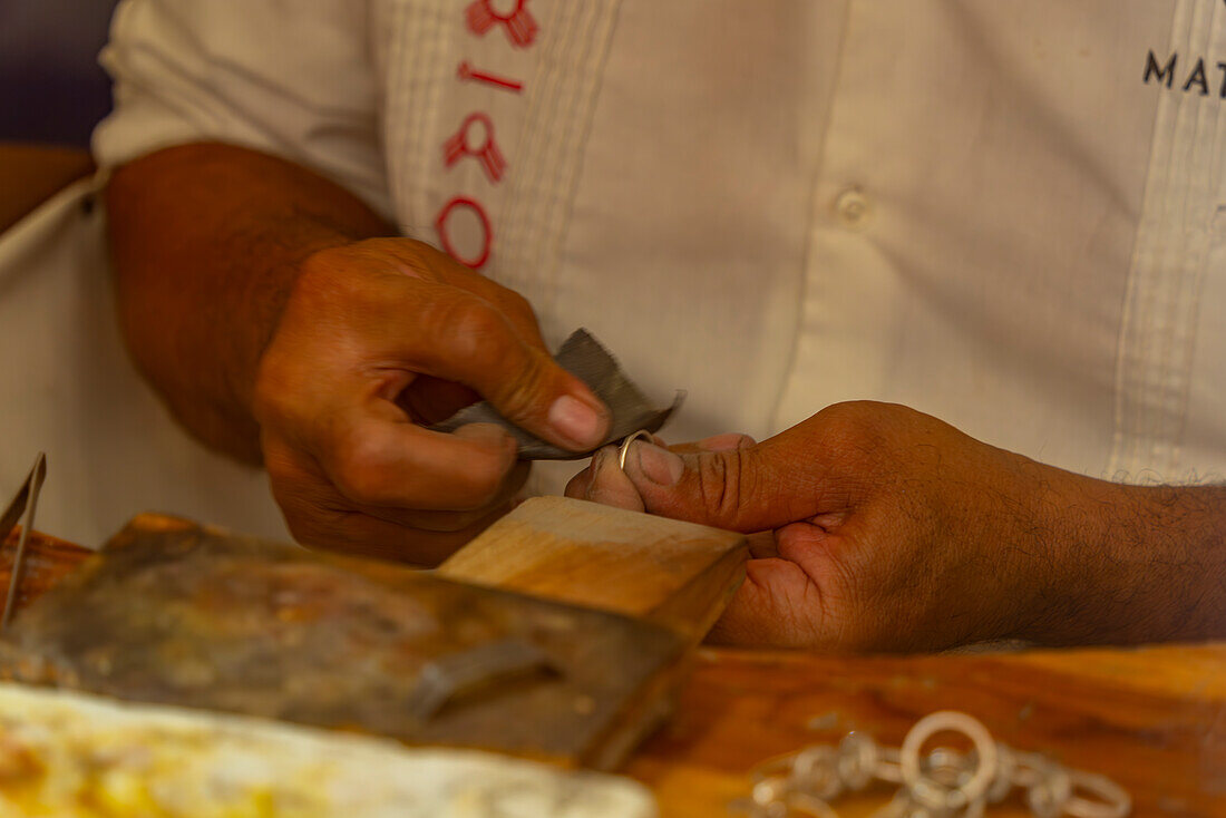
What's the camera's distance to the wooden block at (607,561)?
Looks like 18.8 inches.
